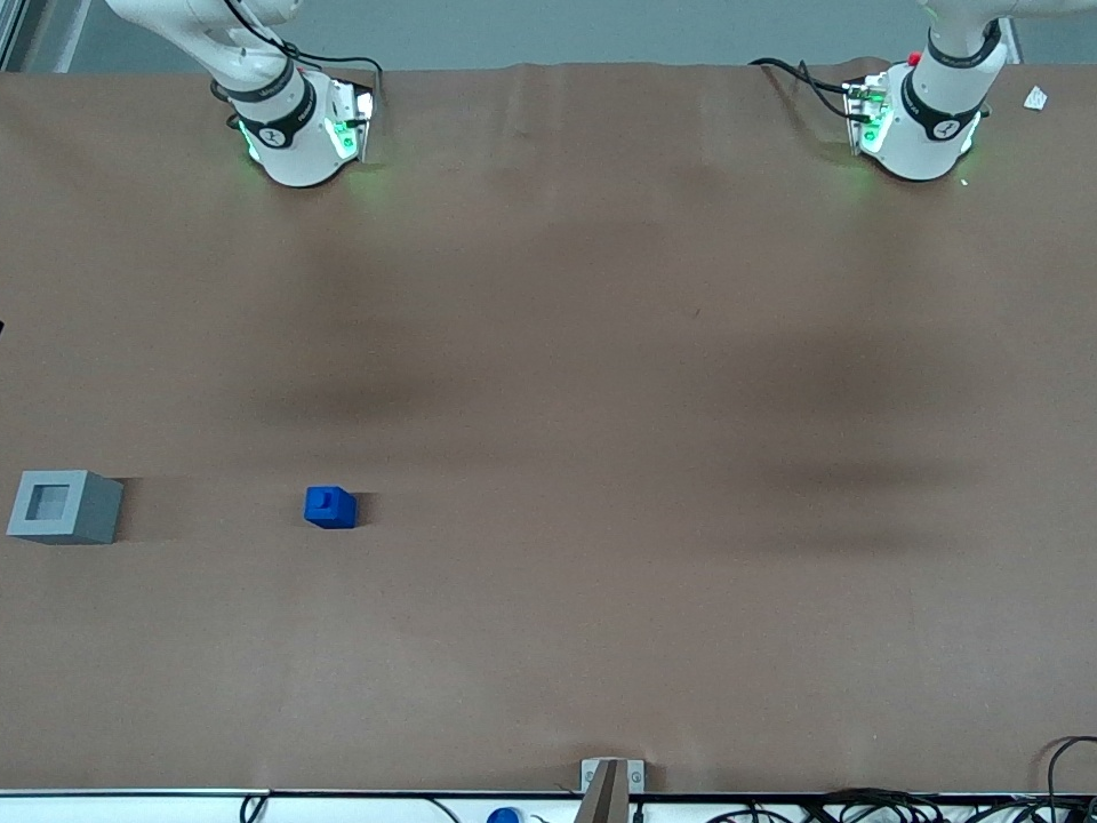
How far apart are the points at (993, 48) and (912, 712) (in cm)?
90.4
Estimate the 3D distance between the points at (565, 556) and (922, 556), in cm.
50.2
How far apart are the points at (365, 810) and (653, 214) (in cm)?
96.7
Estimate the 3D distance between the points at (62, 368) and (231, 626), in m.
0.516
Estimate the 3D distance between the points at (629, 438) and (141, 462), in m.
0.730
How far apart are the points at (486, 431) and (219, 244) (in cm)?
57.3
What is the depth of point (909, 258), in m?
1.226
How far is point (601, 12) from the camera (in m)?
2.495
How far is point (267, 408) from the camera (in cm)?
115.8
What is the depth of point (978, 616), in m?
1.025
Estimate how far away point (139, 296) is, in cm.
123.0
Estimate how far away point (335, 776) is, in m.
0.971
